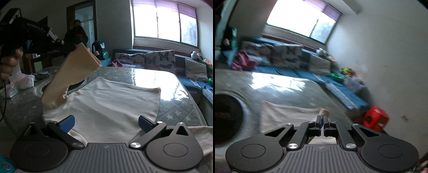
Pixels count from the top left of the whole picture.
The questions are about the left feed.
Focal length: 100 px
(1) Relative to the point at column 44, row 124, how far back does the blue sofa at column 186, row 79 sit? Tell me briefly.
Solution: Something like 1041 millimetres.
(2) Which is closest to the camera between the point at column 43, row 139 and the point at column 124, row 124? Tell me briefly.
Solution: The point at column 43, row 139, by the look of it.
(3) Quick one: the point at column 53, row 47 or the point at column 106, row 38, which is farther out from the camera? Tell me briefly.
Solution: The point at column 106, row 38, by depth.
(4) The point at column 59, row 30 is how far from the camera? Tell me briefly.
Solution: 2069 millimetres or so.
